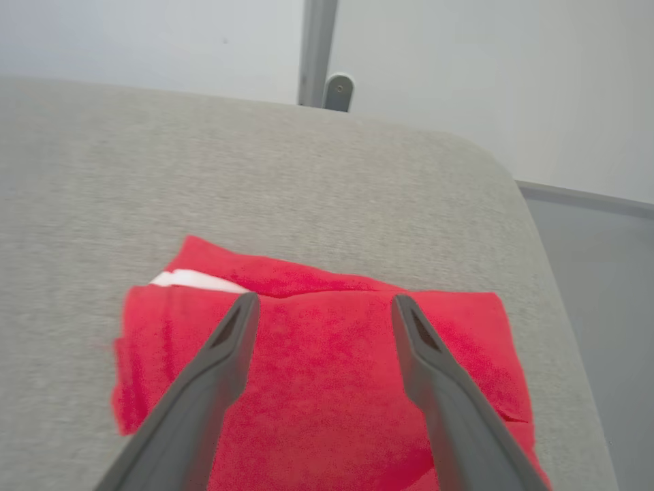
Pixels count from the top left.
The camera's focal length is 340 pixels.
(1) Who is nearer to the camera, the spot at column 95, row 90 or the spot at column 349, row 322? Format: JSON
Solution: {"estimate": "spot at column 349, row 322"}
(2) What's the camera's distance to the spot at column 381, row 258 (mm)? Format: JSON
Solution: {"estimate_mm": 244}
(3) Between the spot at column 381, row 258 and the spot at column 295, row 146, how far is it (mm)? Format: JSON
Solution: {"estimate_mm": 129}
(4) Quick sanity check: the spot at column 295, row 146 more than 200 mm out from the camera? Format: JSON
Solution: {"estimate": true}
(5) Distance of the spot at column 445, row 279 from the lens (mm)? Format: JSON
Solution: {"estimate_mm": 248}
(6) I'd like the distance from the camera to the spot at column 374, row 136. Use mm. Format: JSON
Solution: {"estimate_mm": 329}
(7) What's the range from the camera to the spot at column 20, row 240 (mm)? Format: JSON
Solution: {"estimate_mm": 198}
